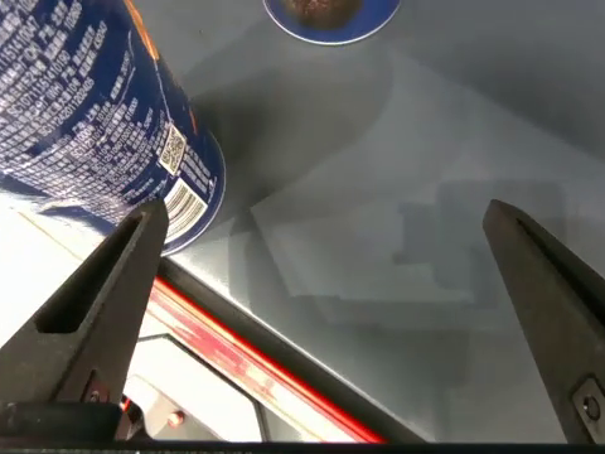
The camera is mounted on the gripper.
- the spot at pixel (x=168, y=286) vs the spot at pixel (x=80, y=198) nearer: The spot at pixel (x=80, y=198).
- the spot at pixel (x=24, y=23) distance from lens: 2.5 inches.
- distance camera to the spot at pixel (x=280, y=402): 6.3 inches.
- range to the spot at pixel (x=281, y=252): 6.4 inches.
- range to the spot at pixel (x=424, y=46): 7.0 inches.
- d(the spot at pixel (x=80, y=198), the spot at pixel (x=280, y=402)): 4.2 inches.
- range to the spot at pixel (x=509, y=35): 7.0 inches.
